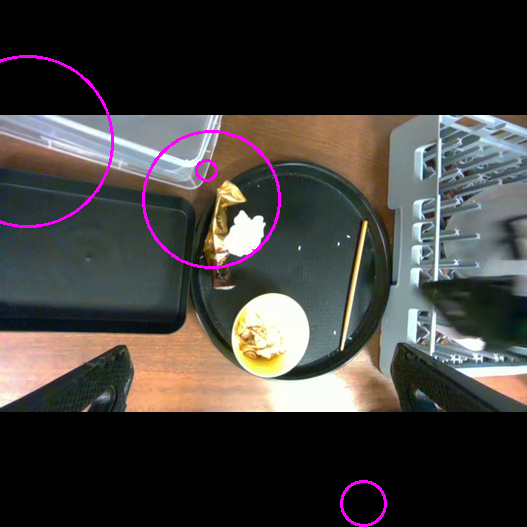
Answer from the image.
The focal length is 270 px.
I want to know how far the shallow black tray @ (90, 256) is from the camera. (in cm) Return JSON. {"result_cm": 36.5}
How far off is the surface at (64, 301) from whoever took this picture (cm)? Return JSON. {"result_cm": 35.4}
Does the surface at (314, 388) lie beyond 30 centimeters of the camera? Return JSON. {"result": true}
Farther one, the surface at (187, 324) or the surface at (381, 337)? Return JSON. {"result": "surface at (381, 337)"}
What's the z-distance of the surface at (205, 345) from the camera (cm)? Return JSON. {"result_cm": 41.1}
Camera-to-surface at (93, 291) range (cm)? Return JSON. {"result_cm": 36.5}
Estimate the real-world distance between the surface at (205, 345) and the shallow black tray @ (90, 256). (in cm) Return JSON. {"result_cm": 20.6}
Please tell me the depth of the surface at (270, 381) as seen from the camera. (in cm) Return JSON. {"result_cm": 44.2}
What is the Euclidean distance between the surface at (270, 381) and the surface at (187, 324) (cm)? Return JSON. {"result_cm": 16.8}
